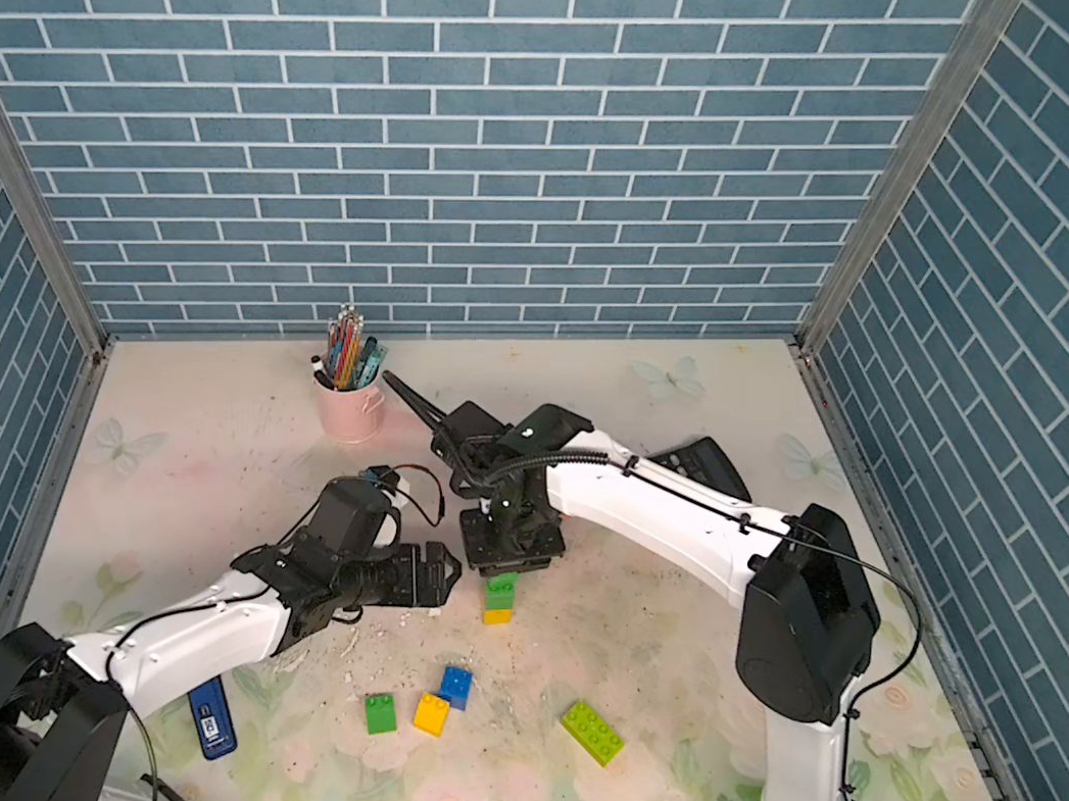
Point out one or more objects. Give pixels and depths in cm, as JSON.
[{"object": "small blue lego", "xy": [456, 686], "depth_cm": 83.8}, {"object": "long lime lego brick", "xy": [603, 746], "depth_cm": 81.7}, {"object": "blue black usb device", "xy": [216, 726], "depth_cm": 81.5}, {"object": "yellow lego", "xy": [431, 716], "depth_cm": 83.8}, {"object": "pink pen cup", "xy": [351, 415], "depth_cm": 105.5}, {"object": "small green lego", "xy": [382, 710], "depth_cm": 83.8}]
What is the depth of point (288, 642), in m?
0.638
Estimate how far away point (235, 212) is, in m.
1.088
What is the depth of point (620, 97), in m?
0.950
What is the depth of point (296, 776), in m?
0.816
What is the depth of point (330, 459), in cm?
108.0
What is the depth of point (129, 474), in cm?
106.2
